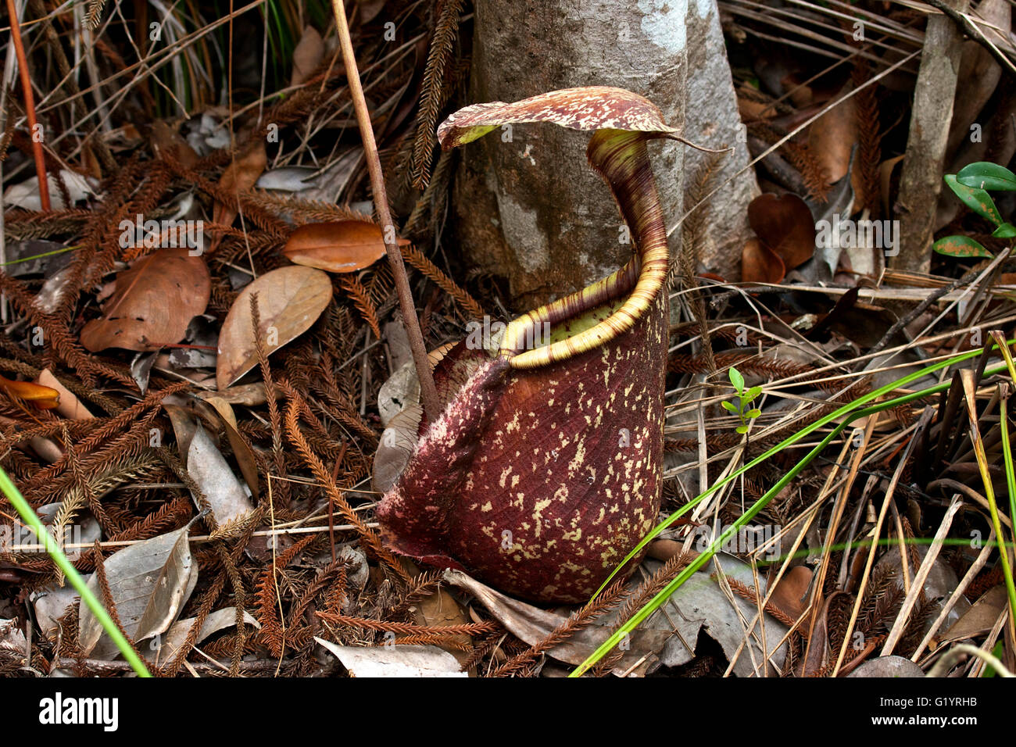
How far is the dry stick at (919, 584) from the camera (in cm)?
52.8
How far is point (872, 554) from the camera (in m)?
0.551
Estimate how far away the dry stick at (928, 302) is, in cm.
60.9
